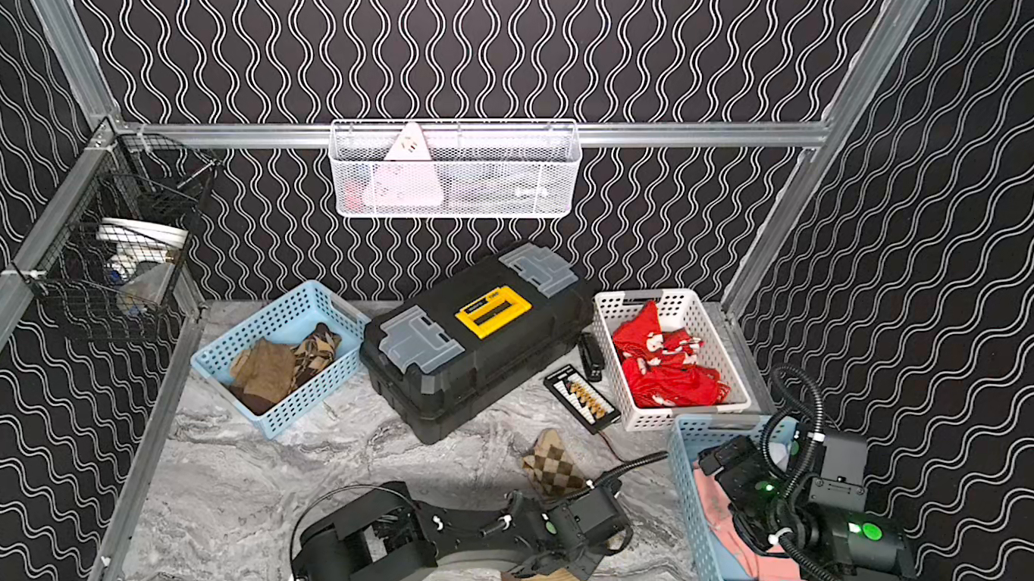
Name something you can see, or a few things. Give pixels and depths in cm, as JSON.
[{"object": "tan argyle sock", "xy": [318, 350], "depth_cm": 106.0}, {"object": "brown sock", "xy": [261, 374], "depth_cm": 100.5}, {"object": "red santa sock", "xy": [642, 351], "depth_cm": 103.4}, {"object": "red white striped sock", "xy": [665, 384], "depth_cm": 100.1}, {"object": "black stapler", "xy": [590, 354], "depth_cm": 110.2}, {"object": "black board yellow connectors", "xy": [570, 386], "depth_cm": 106.4}]
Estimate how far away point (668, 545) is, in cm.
90.0
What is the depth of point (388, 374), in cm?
94.9
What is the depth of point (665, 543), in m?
0.90
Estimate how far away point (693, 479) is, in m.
0.88
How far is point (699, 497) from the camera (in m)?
0.86
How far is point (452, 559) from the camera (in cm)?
54.0
